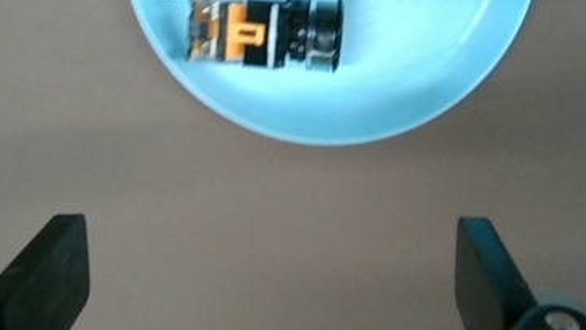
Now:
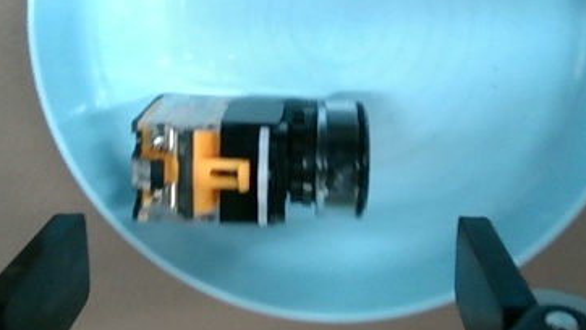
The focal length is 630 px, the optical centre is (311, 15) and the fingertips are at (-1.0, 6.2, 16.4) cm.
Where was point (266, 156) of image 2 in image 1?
[275, 23]
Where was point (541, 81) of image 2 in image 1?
out of view
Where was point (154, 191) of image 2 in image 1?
[201, 43]
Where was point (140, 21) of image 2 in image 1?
out of view
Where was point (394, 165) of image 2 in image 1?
[362, 45]
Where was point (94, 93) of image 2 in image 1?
out of view
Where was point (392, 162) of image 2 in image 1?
[361, 43]
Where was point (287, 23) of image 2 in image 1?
out of view
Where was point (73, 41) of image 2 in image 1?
out of view
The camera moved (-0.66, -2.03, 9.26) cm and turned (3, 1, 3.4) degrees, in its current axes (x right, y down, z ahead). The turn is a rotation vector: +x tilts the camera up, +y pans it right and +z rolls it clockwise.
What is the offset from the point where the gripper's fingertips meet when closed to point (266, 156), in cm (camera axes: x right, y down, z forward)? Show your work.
In image 1: (275, 23)
Lens distortion: small
Without the rotation = (275, 23) rotated by (-3, -1, -3.4) degrees = (265, 59)
Disparity in y = 59 − 156 = -97 px
Pixels from centre = 59 − 15 = 44 px
Depth = (focal length × move down − pixels from centre × move ahead) / disparity = (630 × (-2.03) − 44 × 9.26) / (-97) = (-1278.9 − 407.44) / (-97) = -1686.34 / (-97) = 17.4 cm
Right of the camera = (x − centre x) × depth / focal length = (266 − 311) × 17.4 / 630 = -1.2 cm
Down from the camera = (y − centre y) × depth / focal length = (156 − 15) × 17.4 / 630 = 3.9 cm
From the fingertips = (right, down, depth) − fingertips = (-1.2, 3.9, 17.4) − (-1.0, 6.2, 16.4) = (-0.2, -2.3, 1.0) cm
Between the fingers? no
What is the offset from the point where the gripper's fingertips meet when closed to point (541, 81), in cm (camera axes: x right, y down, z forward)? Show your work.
In image 1: out of view, so can't triangulate
Depth ≈ 20.1 cm
Right of the camera = (x − centre x) × depth / focal length = (541 − 311) × 20.1 / 630 = 7.3 cm
Down from the camera = (y − centre y) × depth / focal length = (81 − 15) × 20.1 / 630 = 2.1 cm
From the fingertips = (right, down, depth) − fingertips = (7.3, 2.1, 20.1) − (-1.0, 6.2, 16.4) = (8.3, -4.1, 3.7) cm
Between the fingers? no
